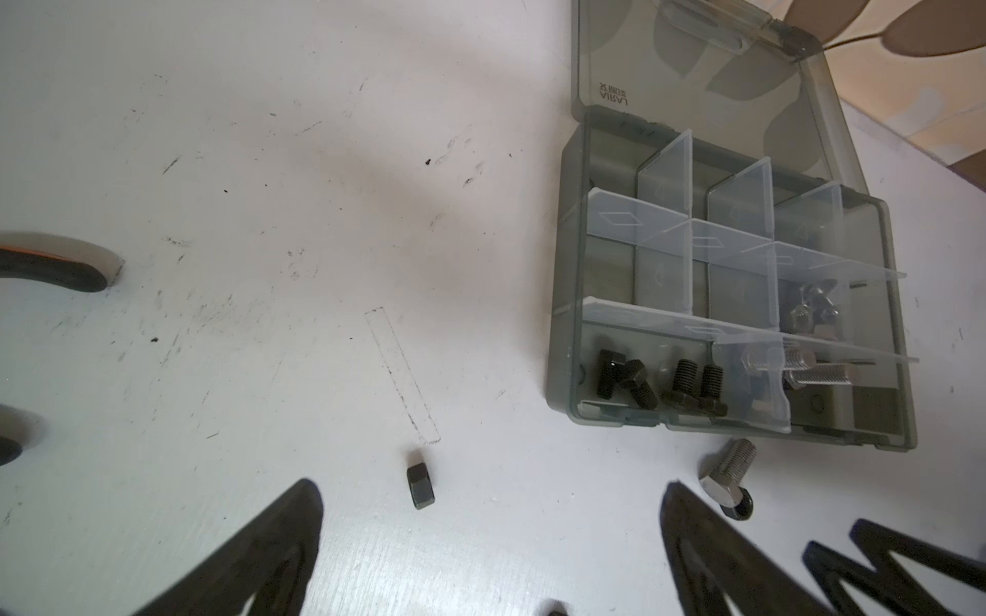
[request] Using the camera on my hand, how far up or down is the translucent grey plastic organizer case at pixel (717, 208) from where I point? Reply in plain English.
[reply] I'd say 2.4 centimeters up.
[request] How far do I shift left or right to line up with the translucent grey plastic organizer case? Reply in plain English.
[reply] Approximately 19.9 centimeters to the right.
[request] Forward gap along the tool axis between gripper tips and the translucent grey plastic organizer case? Reply in plain English.
[reply] Roughly 24.5 centimeters.
